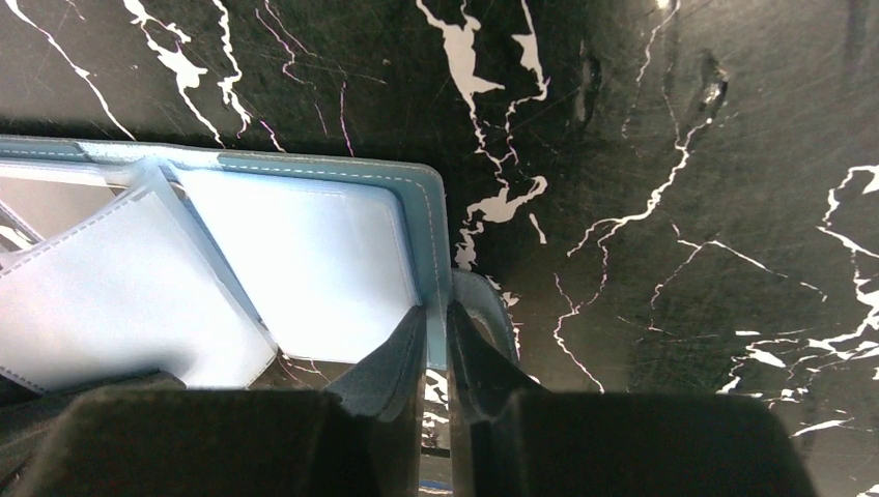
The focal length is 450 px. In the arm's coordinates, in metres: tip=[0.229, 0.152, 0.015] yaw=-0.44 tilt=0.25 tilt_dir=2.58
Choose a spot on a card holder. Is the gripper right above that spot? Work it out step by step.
Card holder: pixel (429, 207)
Spot straight below the gripper: (434, 310)
Gap right in the image ≈ -0.001 m
Gap up in the image ≈ 0.046 m
Image right, in the arm's axes = (cos(yaw), sin(yaw)) = (cos(-0.44), sin(-0.44)) = (0.905, -0.426)
Image up, in the arm's axes = (-sin(yaw), cos(yaw)) = (0.426, 0.905)
Move = gap right × image right + gap up × image up = -0.001 × (0.905, -0.426) + 0.046 × (0.426, 0.905) = (0.019, 0.042) m
Goal = tip + move = (0.229, 0.152) + (0.019, 0.042) = (0.248, 0.194) m
Distance to move = √(0.019² + 0.042²) = 0.046 m
Lined up (within 0.02 m)? 0.046 ≥ 0.02, so no
